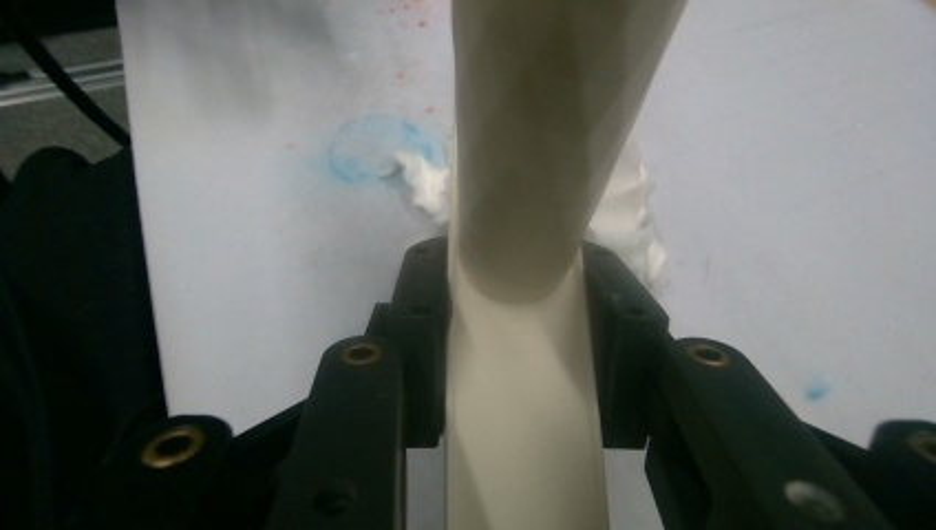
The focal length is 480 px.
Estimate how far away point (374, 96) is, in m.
0.244
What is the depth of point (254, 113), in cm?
23.3
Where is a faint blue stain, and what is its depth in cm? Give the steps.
Pixel: (378, 135)
Edges: (327, 156), (431, 134)
Size in the image = sqrt((431 - 327)**2 + (156 - 134)**2) = 106 px
True size ~ 5.0 cm
Distance = focal length * true size / size in the image = 480 * 5.0 / 106 = 22.6 cm
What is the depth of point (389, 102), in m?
0.243
